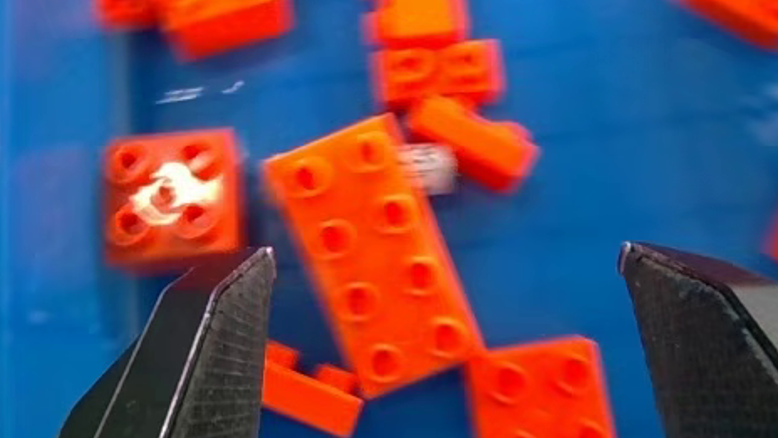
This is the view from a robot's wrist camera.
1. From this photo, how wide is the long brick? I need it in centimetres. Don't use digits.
Three centimetres.
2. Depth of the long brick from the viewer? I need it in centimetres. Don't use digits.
Fifteen centimetres.
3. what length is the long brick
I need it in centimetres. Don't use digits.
Six centimetres.
